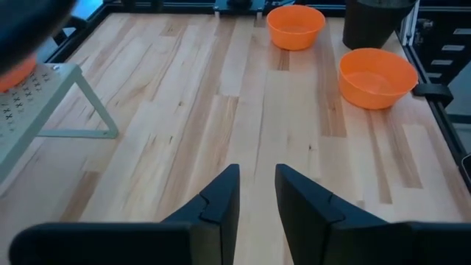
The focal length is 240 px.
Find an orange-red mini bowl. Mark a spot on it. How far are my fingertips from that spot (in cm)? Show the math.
Where the fingertips would meet: at (259, 176), depth ≈ 11.0 cm
Orange-red mini bowl: at (296, 21), depth ≈ 53.9 cm
Forward = object depth − fingertip depth = 53.9 − 11.0 = 42.9 cm
Right of the fingertips ≈ 12.6 cm
Down from the fingertips ≈ -27.7 cm
Distance = √(forward² + right² + down²) = √(42.9² + 12.6² + (-27.7)²) = 52.6 cm
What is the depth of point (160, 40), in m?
0.558
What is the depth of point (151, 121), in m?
0.406
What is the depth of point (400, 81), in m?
0.398
